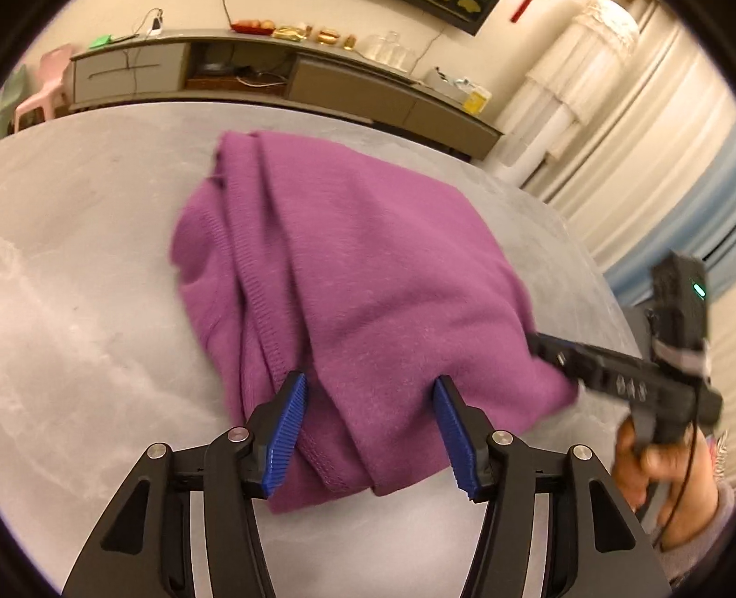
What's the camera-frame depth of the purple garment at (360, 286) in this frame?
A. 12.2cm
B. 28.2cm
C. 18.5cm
A

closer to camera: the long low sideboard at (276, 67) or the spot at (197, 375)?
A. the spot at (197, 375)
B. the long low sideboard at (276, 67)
A

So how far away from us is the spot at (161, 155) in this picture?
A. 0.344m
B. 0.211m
B

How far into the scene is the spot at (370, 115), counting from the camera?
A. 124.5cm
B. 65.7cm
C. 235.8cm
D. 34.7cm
A

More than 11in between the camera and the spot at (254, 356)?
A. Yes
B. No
B

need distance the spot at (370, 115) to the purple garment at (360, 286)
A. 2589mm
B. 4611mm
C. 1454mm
C

